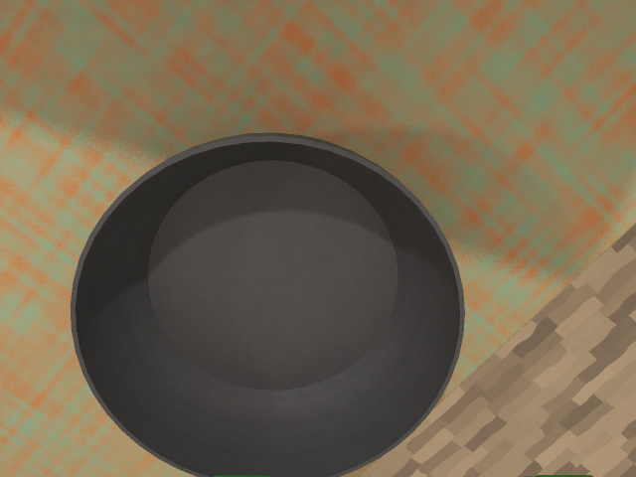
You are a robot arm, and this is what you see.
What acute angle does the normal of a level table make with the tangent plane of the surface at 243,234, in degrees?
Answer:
90°.
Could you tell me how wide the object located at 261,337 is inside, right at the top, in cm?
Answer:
11.4 cm.
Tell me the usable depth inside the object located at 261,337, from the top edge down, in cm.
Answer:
3.6 cm.
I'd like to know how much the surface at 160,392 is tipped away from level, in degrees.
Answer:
67°.
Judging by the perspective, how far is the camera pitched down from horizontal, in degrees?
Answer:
71°.
